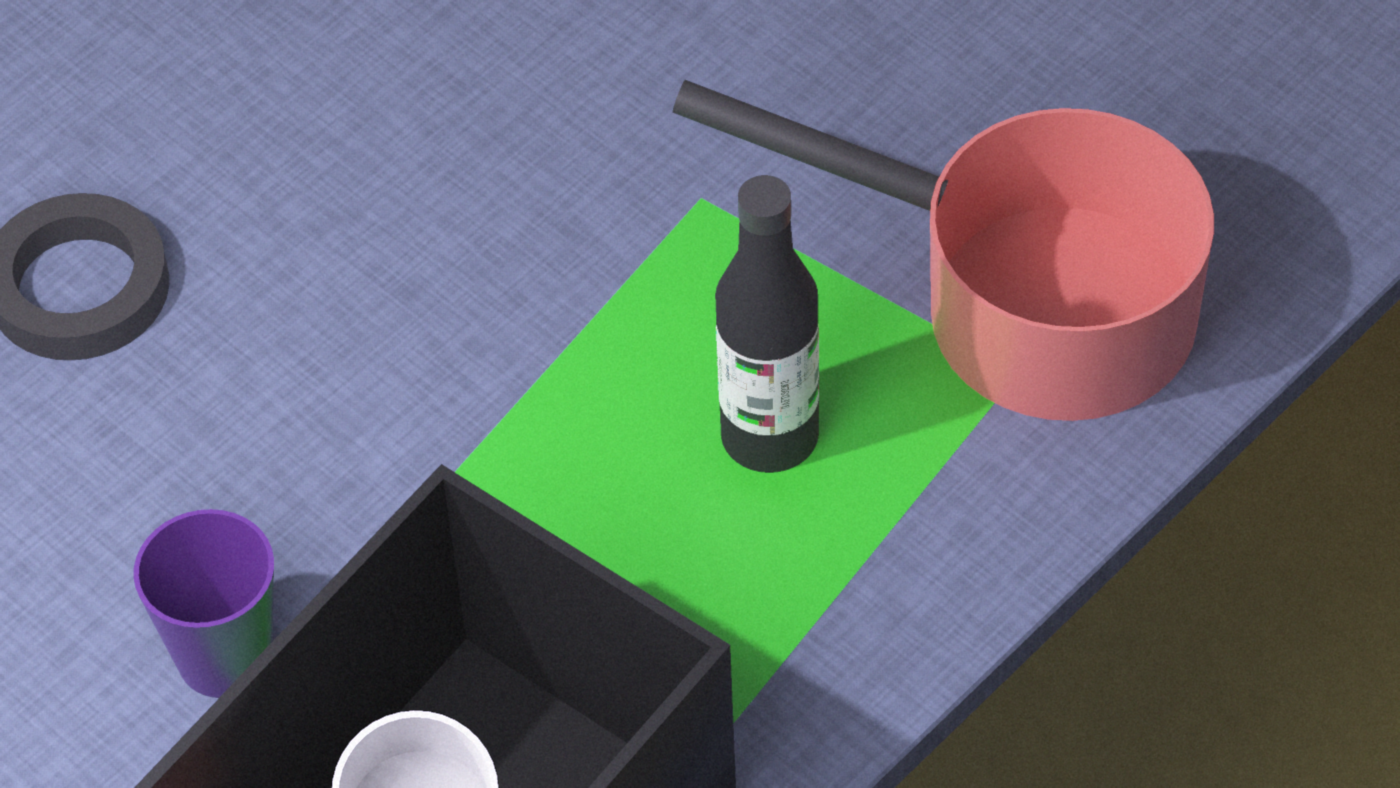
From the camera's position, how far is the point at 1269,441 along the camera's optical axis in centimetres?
312.0

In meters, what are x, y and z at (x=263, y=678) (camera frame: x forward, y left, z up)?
(2.096, 0.234, -0.153)

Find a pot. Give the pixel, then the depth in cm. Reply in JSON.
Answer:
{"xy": [1037, 249], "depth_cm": 244.9}

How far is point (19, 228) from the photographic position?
245.6cm

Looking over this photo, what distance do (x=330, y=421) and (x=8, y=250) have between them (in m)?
0.239

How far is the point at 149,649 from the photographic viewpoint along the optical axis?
2300mm

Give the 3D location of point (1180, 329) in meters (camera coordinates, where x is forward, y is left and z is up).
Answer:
(2.350, -0.289, 0.039)

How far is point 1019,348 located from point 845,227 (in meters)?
0.190

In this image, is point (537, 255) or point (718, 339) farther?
point (537, 255)

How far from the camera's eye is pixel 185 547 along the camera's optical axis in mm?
2255

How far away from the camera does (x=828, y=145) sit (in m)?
2.369

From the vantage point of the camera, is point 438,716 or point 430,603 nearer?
point 438,716

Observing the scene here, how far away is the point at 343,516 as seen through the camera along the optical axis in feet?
7.715

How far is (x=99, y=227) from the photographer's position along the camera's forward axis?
246.6cm

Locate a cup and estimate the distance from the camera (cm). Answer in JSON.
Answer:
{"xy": [205, 588], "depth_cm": 228.5}

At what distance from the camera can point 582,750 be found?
224.8cm

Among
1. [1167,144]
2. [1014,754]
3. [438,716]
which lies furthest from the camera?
[1014,754]

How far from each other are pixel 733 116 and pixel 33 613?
51.5cm

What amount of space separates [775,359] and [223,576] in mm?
346
